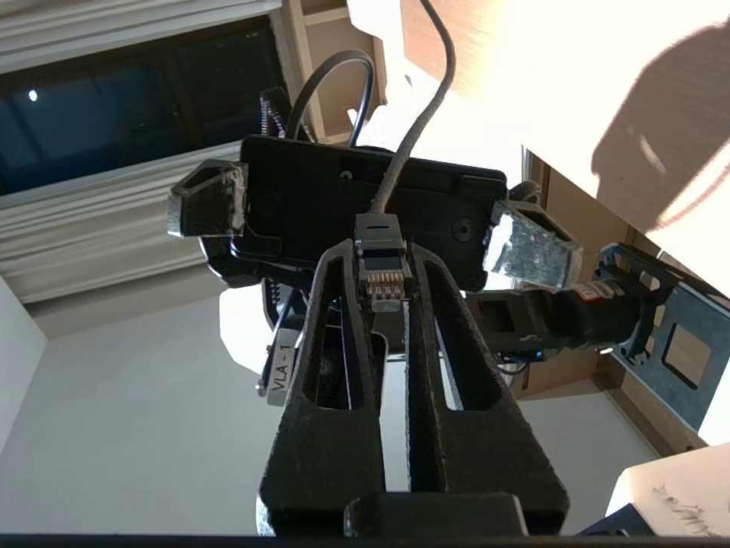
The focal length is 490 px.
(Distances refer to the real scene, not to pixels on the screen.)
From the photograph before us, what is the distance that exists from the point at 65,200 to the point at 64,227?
230mm

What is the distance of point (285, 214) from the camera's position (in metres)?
0.20

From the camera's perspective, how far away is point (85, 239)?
385.0 cm

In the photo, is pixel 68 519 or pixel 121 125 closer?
pixel 68 519

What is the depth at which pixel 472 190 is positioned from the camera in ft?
0.64

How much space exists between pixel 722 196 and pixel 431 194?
33.0 cm

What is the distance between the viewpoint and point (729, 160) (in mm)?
386

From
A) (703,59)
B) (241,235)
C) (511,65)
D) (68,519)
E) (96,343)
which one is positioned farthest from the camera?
(96,343)

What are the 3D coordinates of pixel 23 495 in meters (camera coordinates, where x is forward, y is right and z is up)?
(2.780, -2.031, -1.317)

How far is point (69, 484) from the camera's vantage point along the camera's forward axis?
273.8 cm

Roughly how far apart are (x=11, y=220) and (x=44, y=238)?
0.26m

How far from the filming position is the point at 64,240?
3815 millimetres

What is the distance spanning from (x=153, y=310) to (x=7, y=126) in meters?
1.73

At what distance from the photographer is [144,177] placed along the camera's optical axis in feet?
12.25

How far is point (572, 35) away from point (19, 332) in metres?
4.38

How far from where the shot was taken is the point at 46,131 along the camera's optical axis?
3.43 m

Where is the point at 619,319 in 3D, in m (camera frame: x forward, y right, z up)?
(0.657, 0.331, -0.059)

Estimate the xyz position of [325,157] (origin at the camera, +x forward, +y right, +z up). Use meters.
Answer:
(0.195, -0.016, 0.046)

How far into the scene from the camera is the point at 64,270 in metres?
3.96

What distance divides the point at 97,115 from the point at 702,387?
12.575ft

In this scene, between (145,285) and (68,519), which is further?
(145,285)

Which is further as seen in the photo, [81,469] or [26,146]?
[26,146]

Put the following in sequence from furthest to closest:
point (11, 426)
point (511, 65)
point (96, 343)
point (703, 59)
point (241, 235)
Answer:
point (96, 343) → point (11, 426) → point (511, 65) → point (703, 59) → point (241, 235)
